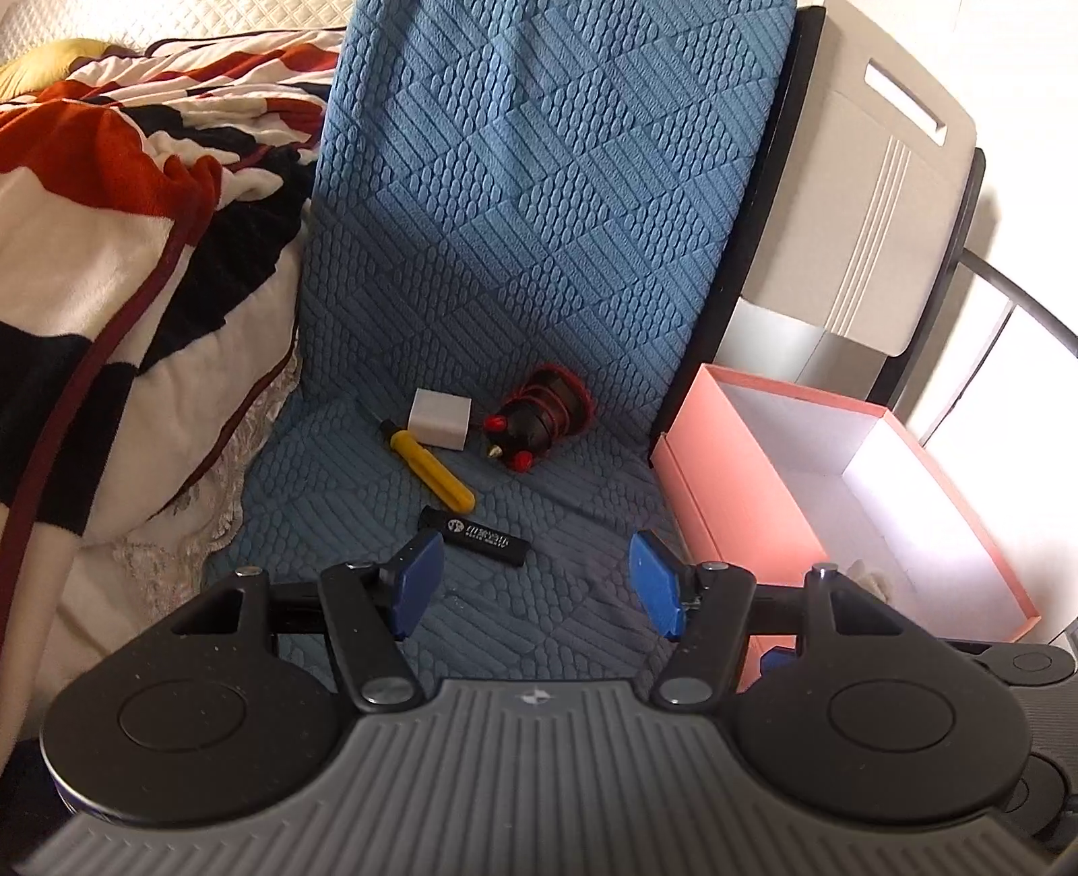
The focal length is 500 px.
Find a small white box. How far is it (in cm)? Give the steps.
Pixel: (439, 415)
Edges: (410, 413), (468, 425)
Apparent size = √((468 - 410)² + (425 - 413)²) = 59 px
Actual size ≈ 5.1 cm
Depth = focal length × actual size / apparent size = 500 × 5.1 / 59 = 43.2 cm
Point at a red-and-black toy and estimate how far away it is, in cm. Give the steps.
Pixel: (552, 405)
Edges: (499, 458), (580, 380)
Apparent size = √((580 - 499)² + (458 - 380)²) = 112 px
Actual size ≈ 10.2 cm
Depth = focal length × actual size / apparent size = 500 × 10.2 / 112 = 45.5 cm
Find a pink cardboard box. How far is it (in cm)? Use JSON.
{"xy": [758, 454], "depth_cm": 35.6}
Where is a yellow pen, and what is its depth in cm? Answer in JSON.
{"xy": [421, 460], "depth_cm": 39.9}
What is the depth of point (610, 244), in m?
0.410
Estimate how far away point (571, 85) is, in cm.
33.2
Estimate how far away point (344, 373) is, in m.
0.439
